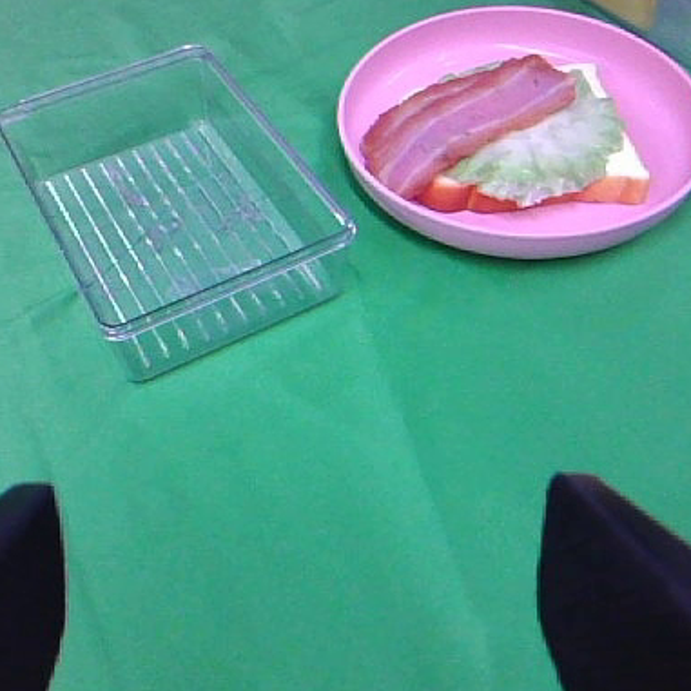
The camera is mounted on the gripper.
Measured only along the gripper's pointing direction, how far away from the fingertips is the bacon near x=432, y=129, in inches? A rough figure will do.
16 inches.
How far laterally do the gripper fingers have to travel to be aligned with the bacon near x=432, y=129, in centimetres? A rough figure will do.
Right by 8 centimetres.
